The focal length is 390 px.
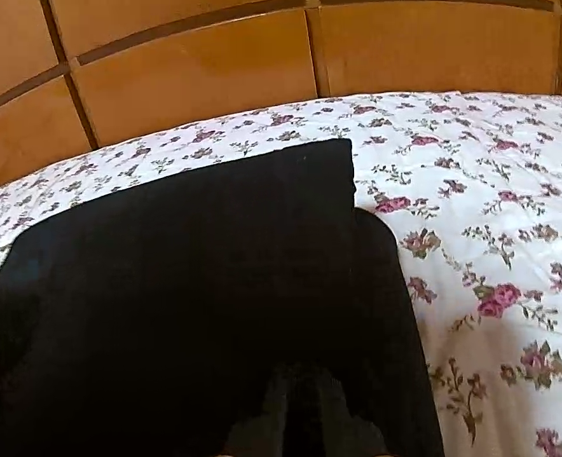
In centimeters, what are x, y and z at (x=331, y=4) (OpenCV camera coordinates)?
(6.5, -31.4, 47.6)

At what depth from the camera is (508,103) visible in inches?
17.53

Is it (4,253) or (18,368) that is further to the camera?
(4,253)

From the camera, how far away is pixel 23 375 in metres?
0.17

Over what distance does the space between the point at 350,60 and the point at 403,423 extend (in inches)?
20.09

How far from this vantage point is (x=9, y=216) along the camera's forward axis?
464mm

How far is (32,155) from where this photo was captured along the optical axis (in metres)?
0.63

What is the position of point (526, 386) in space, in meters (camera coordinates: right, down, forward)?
(0.114, 0.070, 0.145)

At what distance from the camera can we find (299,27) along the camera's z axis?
1.634 feet

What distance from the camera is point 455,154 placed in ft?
1.10

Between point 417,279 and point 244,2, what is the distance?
0.46 meters

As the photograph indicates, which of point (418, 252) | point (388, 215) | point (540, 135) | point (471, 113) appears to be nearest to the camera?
point (418, 252)

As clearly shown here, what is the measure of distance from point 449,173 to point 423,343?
18.1 cm

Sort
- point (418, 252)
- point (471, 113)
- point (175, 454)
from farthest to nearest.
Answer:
1. point (471, 113)
2. point (418, 252)
3. point (175, 454)

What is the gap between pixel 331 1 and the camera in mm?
475

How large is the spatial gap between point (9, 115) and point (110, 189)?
0.38 m

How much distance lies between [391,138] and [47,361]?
35.3cm

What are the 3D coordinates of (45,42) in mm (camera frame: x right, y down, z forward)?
(-383, -319, 506)

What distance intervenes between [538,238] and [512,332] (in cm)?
9.1

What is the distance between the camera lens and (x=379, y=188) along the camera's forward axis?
310 mm

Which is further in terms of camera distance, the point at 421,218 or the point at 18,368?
the point at 421,218

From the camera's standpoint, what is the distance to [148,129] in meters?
0.60

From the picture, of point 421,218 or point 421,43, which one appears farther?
point 421,43
